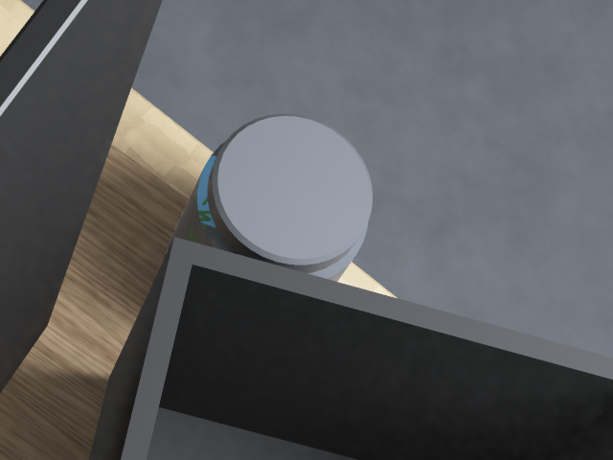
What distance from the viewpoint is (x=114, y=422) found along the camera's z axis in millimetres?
826

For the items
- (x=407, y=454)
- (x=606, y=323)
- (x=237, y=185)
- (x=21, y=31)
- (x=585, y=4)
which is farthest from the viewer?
(x=585, y=4)

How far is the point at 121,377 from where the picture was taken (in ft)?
2.818

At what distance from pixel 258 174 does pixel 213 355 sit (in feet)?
0.259

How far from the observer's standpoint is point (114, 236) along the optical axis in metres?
0.962

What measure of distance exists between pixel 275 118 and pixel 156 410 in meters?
0.176

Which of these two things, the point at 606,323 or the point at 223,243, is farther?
the point at 606,323

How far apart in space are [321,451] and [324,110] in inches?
36.80

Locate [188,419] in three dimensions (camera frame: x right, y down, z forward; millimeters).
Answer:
(-54, 87, 933)

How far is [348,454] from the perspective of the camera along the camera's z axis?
0.941m

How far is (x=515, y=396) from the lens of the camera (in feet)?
2.750

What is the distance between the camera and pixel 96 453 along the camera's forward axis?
2.888ft

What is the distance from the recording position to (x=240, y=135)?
873 millimetres

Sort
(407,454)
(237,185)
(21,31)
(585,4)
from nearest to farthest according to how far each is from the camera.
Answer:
(21,31) → (237,185) → (407,454) → (585,4)

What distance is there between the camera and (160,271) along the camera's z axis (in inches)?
31.66

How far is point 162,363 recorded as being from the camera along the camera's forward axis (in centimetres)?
76.2

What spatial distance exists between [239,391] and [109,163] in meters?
0.147

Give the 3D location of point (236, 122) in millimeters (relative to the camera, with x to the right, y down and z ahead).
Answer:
(-63, -97, 1827)

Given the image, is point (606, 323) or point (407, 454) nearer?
point (407, 454)

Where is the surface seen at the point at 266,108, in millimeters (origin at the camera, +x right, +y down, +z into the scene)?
(-36, -109, 1839)

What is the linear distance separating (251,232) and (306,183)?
0.034 meters

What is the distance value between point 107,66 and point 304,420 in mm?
387
